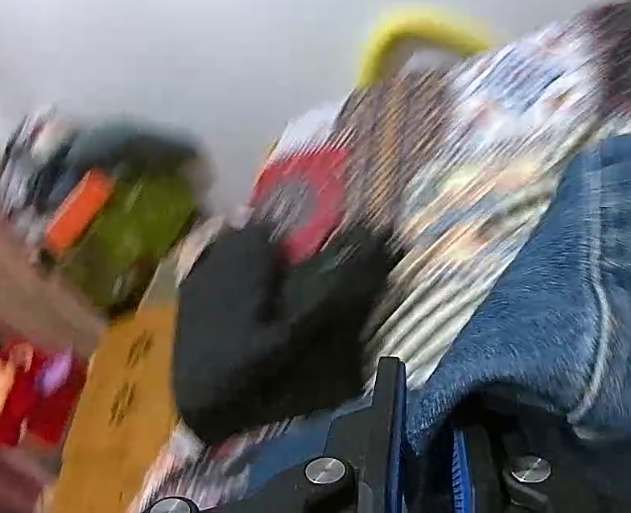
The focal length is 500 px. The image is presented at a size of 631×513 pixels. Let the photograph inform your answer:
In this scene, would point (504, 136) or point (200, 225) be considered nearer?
point (504, 136)

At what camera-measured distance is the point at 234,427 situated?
0.508 metres

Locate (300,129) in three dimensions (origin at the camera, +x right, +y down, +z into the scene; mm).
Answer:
(-29, -212, 821)

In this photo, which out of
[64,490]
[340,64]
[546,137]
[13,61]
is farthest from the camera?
[13,61]

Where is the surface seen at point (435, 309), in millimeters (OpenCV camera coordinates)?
(107, 48, 436)

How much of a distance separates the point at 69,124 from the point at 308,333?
156.7 centimetres

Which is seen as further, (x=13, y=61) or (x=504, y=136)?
(x=13, y=61)

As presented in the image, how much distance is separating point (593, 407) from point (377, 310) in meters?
0.417

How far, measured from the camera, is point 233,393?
49.9 centimetres

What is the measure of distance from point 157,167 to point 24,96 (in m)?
0.816

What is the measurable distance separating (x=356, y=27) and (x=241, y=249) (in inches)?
40.61

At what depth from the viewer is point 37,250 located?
169.0 cm

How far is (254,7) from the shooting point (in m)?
1.387

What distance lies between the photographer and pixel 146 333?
3.299ft

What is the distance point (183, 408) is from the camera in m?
0.517

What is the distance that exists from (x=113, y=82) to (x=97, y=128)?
0.772 feet

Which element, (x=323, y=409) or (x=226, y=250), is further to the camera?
(x=226, y=250)

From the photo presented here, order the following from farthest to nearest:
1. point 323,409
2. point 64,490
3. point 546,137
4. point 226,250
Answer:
point 64,490 → point 226,250 → point 546,137 → point 323,409

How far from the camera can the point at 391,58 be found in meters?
1.387

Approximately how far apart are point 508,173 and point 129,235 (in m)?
1.362

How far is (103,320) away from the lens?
1.808m

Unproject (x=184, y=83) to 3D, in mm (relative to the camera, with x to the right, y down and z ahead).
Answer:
(-479, -595, 1638)

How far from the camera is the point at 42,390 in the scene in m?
1.100
